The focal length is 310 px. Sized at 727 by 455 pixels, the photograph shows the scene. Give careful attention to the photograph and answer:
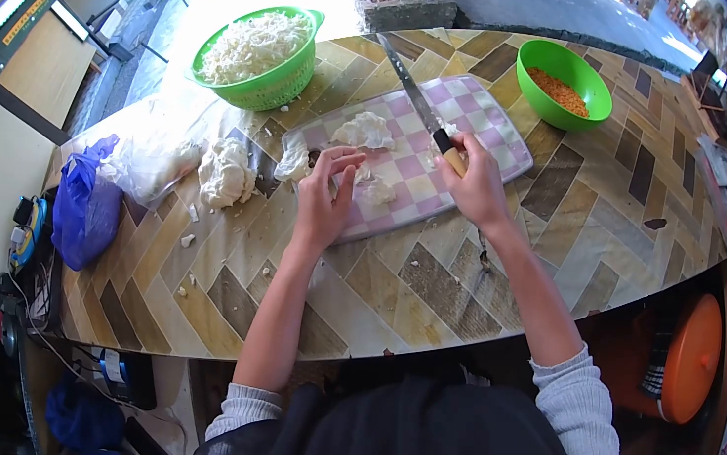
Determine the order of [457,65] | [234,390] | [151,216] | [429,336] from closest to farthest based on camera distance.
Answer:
[234,390], [429,336], [151,216], [457,65]

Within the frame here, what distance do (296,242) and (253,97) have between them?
248 mm

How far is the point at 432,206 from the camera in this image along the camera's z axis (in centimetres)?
40.8

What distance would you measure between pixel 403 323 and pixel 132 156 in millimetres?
469

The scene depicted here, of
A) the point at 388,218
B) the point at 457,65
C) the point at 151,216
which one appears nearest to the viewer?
the point at 388,218

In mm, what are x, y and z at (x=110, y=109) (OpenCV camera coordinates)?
(-4230, -2138, 3569)

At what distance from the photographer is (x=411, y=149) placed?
439mm

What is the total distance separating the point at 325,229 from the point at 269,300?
105 mm

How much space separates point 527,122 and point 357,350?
45.7cm

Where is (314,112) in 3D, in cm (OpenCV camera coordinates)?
(-8.0, -19.8, 49.0)

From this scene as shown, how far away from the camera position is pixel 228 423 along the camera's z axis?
238 millimetres

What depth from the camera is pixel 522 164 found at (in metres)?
0.416

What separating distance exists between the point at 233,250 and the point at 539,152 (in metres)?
0.512

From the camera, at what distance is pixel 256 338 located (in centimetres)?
32.4

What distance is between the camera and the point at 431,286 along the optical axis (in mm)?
382

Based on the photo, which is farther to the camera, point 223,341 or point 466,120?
point 466,120

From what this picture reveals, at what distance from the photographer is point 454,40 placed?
0.534 metres

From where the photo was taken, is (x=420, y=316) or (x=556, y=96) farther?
(x=556, y=96)

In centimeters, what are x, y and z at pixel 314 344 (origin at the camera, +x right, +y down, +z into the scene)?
(-6.1, 15.1, 36.9)

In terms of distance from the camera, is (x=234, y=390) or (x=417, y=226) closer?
(x=234, y=390)

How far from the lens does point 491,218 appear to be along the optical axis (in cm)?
31.2

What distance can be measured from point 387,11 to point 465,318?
210.7 cm

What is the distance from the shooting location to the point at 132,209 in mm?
464
